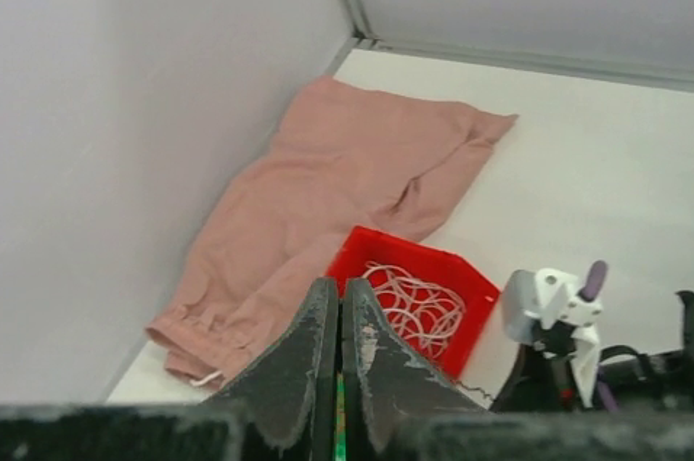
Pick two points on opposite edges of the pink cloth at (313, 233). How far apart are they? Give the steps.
True span ≈ 49.1 cm
Endpoints: (204, 378), (415, 98)
Apparent span = √((415 - 204)² + (378 - 98)²) = 351 px
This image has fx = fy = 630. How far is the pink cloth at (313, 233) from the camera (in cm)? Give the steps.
Depth = focal length × true span / apparent span = 630 × 49.1 / 351 = 88.1 cm
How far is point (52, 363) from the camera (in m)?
0.756
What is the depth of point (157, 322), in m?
0.776
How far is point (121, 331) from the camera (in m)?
0.834
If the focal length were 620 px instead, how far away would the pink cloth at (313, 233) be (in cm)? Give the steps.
Depth = focal length × true span / apparent span = 620 × 49.1 / 351 = 86.7 cm
